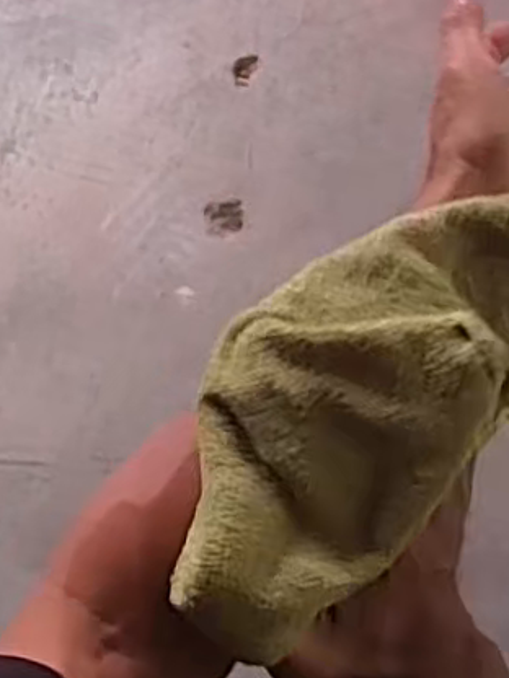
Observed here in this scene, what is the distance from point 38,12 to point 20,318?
24.02 inches

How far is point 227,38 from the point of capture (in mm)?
1763

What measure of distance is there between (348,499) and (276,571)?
3.7 centimetres

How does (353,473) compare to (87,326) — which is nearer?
(353,473)

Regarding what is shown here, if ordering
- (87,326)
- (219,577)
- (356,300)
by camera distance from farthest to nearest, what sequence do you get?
1. (87,326)
2. (356,300)
3. (219,577)

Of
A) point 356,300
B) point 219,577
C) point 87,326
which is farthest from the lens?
point 87,326

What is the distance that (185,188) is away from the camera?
5.463 feet

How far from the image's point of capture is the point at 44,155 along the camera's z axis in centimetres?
169.0

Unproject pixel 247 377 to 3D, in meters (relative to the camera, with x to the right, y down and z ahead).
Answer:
(-0.003, 0.014, 0.368)

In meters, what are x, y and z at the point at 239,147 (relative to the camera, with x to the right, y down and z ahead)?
(-0.027, -0.333, 1.689)

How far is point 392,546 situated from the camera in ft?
1.226

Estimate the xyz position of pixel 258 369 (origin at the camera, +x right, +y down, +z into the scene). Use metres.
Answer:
(0.001, 0.011, 0.367)

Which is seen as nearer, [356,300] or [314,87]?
[356,300]

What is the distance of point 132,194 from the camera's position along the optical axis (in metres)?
1.665

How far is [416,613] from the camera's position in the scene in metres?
0.413

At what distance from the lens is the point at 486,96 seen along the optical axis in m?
0.430

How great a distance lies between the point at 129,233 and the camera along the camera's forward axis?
1642 millimetres

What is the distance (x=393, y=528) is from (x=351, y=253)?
4.25 inches

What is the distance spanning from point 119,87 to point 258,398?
4.824 feet

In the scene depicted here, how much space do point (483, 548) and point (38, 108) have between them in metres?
1.042

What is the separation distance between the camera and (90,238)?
164.0cm

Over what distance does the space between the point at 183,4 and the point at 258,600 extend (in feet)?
5.282
